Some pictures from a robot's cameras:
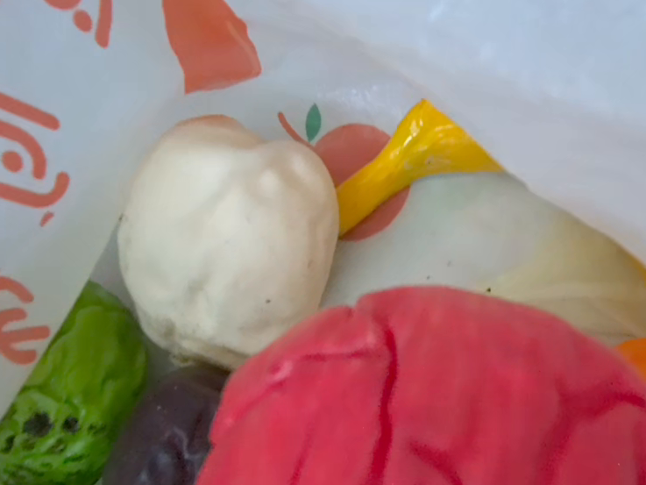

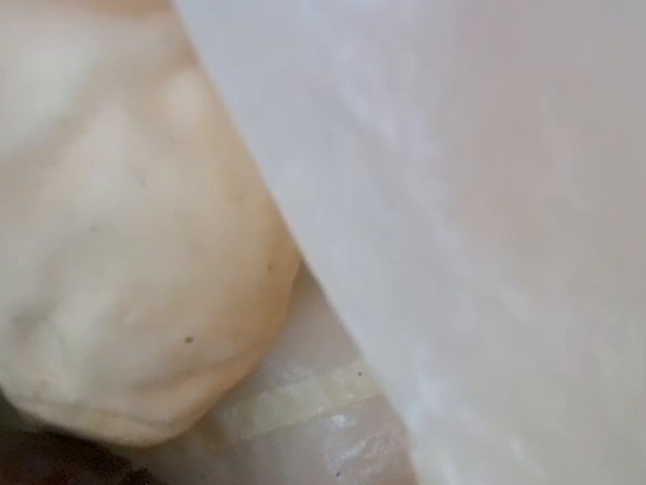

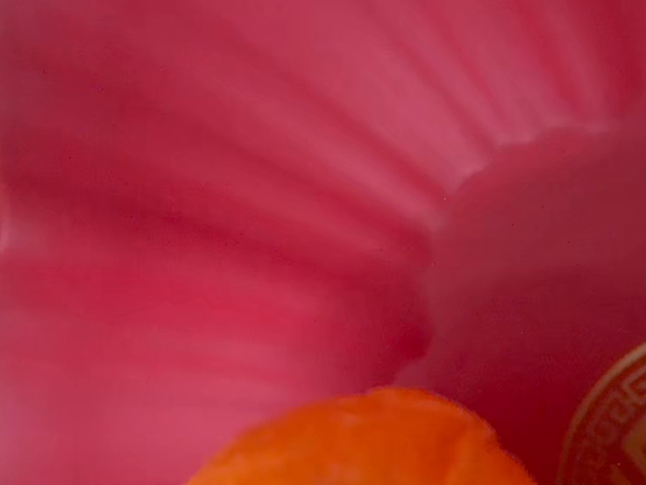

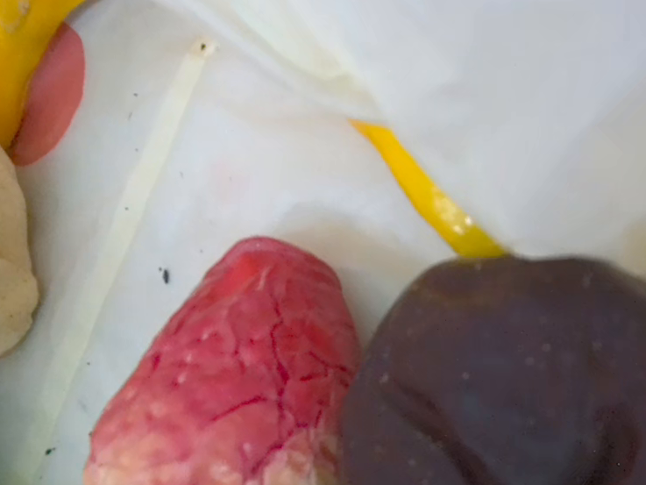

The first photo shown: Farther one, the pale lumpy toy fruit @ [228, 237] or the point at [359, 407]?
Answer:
It's the pale lumpy toy fruit @ [228, 237].
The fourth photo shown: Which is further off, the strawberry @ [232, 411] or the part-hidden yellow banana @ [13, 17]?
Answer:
The part-hidden yellow banana, by depth.
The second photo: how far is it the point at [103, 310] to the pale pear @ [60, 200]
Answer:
My estimate is 1.4 cm.
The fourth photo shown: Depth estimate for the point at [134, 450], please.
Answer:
That's 10.5 cm.
